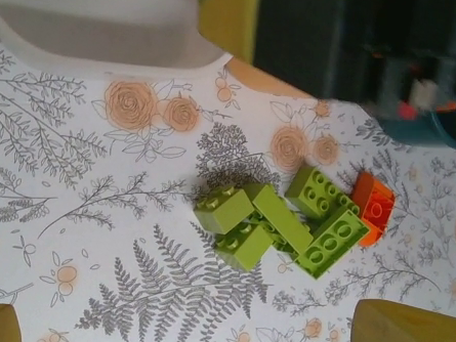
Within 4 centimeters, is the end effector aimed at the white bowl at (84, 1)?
no

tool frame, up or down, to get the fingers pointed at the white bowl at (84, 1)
It's up in the gripper's frame.

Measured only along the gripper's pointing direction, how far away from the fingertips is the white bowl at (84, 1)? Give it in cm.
Roughly 23.7 centimeters ahead of the tips.

